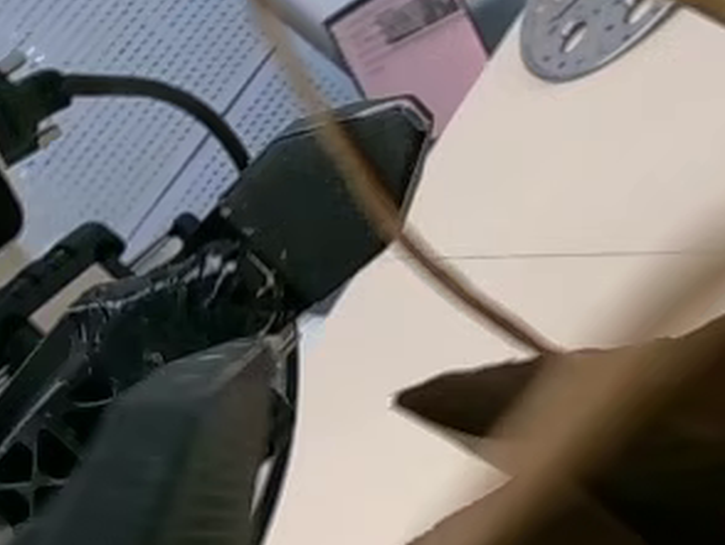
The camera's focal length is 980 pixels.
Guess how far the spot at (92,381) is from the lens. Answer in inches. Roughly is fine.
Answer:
7 inches
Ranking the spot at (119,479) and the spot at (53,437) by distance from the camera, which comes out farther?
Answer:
the spot at (53,437)
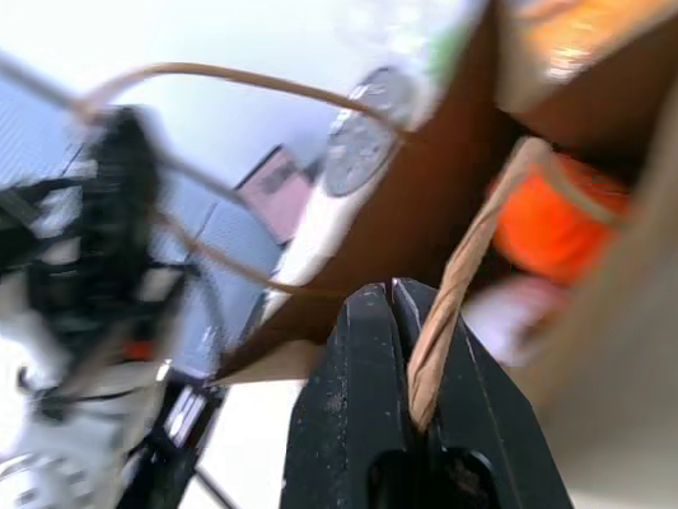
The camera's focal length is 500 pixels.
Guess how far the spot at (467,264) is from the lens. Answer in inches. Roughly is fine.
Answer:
3 inches
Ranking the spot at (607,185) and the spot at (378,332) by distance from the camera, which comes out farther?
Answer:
the spot at (607,185)
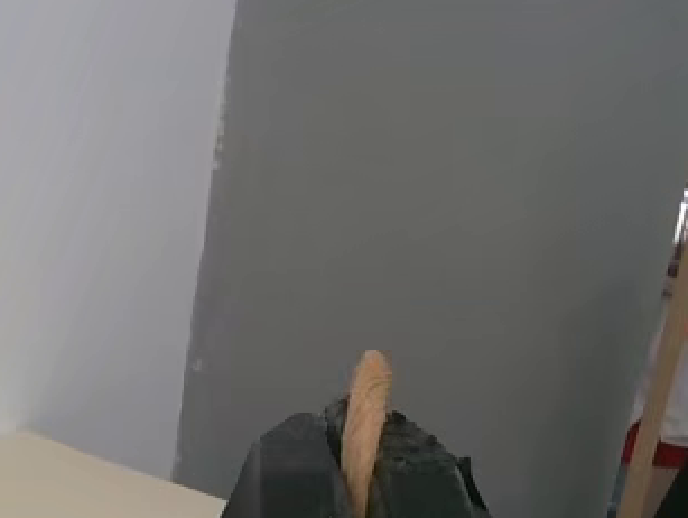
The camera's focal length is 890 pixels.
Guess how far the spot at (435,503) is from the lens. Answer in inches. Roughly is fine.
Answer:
3 inches
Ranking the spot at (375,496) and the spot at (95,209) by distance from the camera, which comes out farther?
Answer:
the spot at (95,209)
